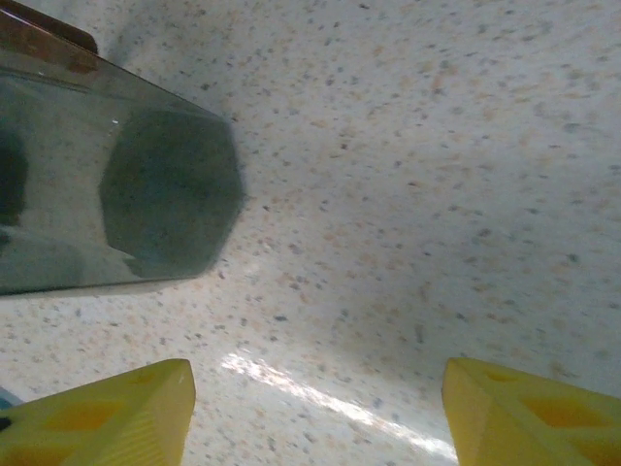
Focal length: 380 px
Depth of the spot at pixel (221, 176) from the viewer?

6.3 inches

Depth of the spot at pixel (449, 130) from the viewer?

5.1 inches

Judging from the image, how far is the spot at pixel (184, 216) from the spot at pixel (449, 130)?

4.0 inches

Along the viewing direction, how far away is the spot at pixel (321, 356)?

5.7 inches

